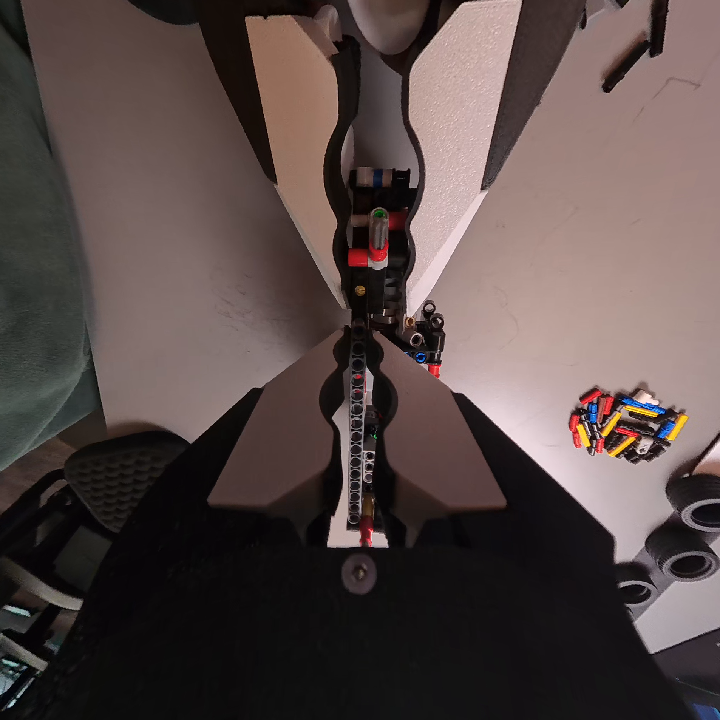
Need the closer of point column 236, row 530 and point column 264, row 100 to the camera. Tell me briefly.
Looks like point column 236, row 530.

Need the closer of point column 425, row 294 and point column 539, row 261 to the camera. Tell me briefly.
Looks like point column 425, row 294.

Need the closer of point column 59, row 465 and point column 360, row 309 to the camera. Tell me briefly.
Looks like point column 360, row 309.

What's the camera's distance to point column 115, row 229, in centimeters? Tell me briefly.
It's about 24.7cm away.

